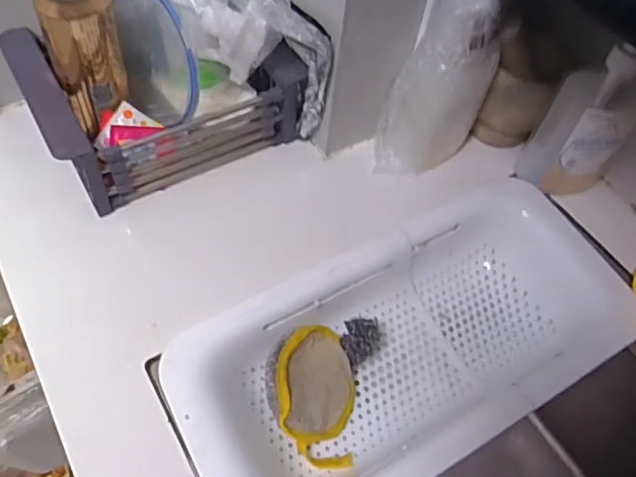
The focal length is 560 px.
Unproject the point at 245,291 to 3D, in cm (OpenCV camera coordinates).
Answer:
(-6.8, 4.9, 52.4)

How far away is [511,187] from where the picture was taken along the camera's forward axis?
58.1cm

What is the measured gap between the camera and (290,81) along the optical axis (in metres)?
0.552

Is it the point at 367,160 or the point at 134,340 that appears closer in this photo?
the point at 134,340

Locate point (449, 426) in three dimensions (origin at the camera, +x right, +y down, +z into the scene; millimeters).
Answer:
(107, 154, 461)

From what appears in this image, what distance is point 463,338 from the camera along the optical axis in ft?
1.852

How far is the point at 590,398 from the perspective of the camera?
0.603m

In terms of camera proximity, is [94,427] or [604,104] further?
[604,104]

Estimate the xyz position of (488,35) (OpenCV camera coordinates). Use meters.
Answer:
(0.151, -0.181, 0.487)

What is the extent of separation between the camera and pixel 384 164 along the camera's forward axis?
24.12 inches

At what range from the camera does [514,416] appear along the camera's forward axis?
447 mm

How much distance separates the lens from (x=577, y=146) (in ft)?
1.786

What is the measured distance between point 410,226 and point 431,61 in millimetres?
161

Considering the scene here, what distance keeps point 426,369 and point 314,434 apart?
0.412ft

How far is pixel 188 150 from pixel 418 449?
0.356 meters

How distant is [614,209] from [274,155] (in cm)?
39.2

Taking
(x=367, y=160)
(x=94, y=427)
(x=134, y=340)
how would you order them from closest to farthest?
1. (x=94, y=427)
2. (x=134, y=340)
3. (x=367, y=160)

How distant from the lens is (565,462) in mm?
656

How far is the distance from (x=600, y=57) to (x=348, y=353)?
13.88 inches

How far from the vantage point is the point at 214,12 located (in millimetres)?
505

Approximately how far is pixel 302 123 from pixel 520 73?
0.233 metres

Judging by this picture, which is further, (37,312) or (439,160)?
(439,160)

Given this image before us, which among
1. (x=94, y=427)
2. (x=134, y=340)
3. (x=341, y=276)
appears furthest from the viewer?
(x=341, y=276)
